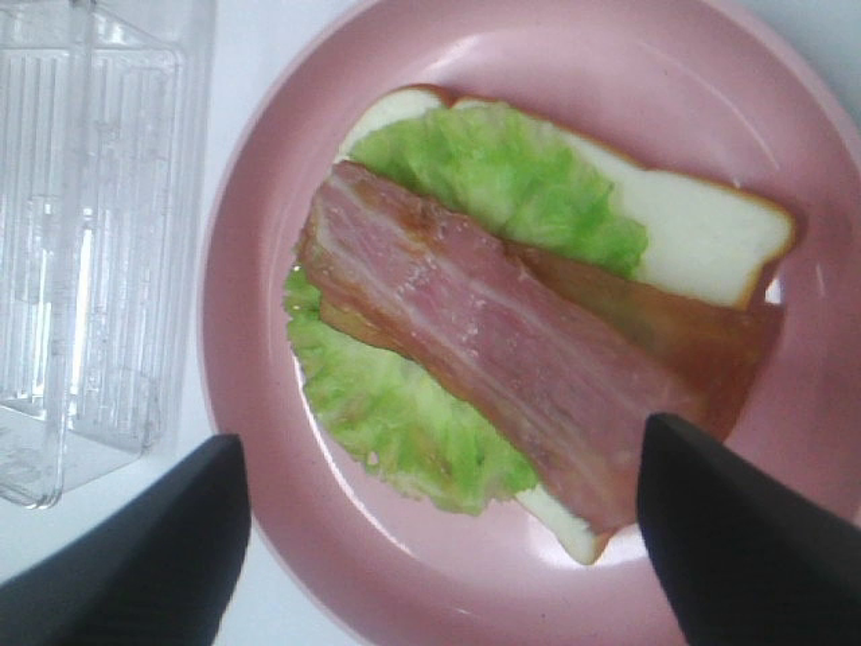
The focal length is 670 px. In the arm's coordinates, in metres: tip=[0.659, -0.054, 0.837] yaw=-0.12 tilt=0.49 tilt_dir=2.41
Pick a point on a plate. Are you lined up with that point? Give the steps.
Plate: pixel (686, 86)
Going straight down, the gripper lands at: (526, 391)
Gap right in the picture: about 0.037 m
Gap up in the picture: about 0.083 m
Picture right, in the arm's axes = (cos(yaw), sin(yaw)) = (cos(-0.12), sin(-0.12)) = (0.993, -0.120)
Picture up, in the arm's axes = (-sin(yaw), cos(yaw)) = (0.120, 0.993)
Move = gap right * picture right + gap up * picture up = 0.037 * (0.993, -0.120) + 0.083 * (0.120, 0.993) = (0.047, 0.078) m
Goal = tip + move = (0.659, -0.054) + (0.047, 0.078) = (0.706, 0.024) m
Length of the move = sqrt(0.047^2 + 0.078^2) = 0.091 m
Lined up (within 0.02 m)? 0.091 >= 0.02, so no
